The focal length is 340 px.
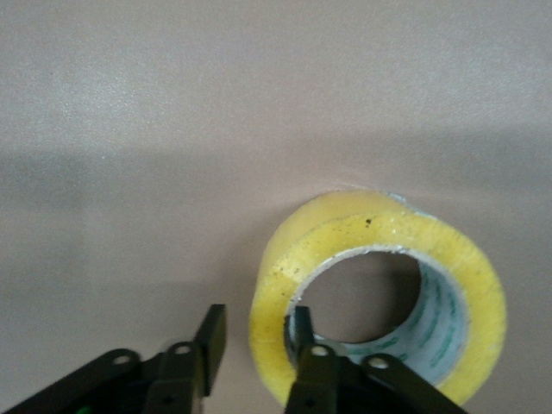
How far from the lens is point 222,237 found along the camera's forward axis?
184 mm

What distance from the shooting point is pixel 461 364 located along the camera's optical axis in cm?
13.8

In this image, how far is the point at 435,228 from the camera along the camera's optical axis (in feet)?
0.404

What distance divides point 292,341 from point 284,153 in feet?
0.298

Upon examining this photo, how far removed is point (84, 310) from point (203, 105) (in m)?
0.138

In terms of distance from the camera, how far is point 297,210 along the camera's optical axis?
0.575 feet

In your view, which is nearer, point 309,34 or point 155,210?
point 309,34

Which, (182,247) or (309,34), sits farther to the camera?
(182,247)

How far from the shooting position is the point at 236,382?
0.205 m

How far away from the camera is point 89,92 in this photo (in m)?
0.168

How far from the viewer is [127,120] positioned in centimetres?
17.1

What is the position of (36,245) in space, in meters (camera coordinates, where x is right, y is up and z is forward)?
(-0.137, -0.020, 0.187)

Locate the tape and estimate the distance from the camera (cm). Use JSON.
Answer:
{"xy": [380, 293], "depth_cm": 18.9}

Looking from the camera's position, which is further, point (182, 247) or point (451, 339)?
point (182, 247)

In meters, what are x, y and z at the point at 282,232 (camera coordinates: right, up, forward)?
(0.002, -0.011, 0.164)

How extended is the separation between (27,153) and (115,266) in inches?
2.98

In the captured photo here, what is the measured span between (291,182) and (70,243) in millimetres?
129

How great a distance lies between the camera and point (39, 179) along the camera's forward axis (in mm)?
179
